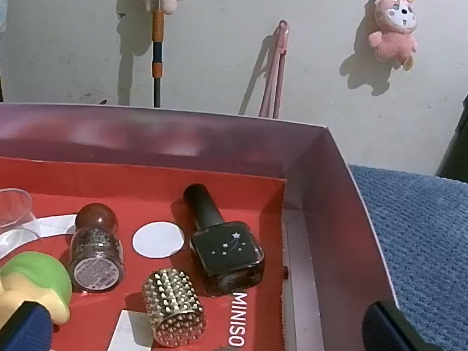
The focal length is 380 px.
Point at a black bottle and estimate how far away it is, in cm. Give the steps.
Pixel: (230, 259)
Opposite edges: (191, 245), (248, 227)
Span in the image = √((248 − 191)² + (245 − 227)²) = 60 px
Physical span ≈ 3.3 cm
Depth = focal length × physical span / span in the image = 380 × 3.3 / 60 = 20.9 cm
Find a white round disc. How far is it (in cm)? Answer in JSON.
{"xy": [158, 240], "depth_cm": 23.4}
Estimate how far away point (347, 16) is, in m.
1.071
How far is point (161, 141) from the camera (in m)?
0.247
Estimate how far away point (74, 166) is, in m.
0.253
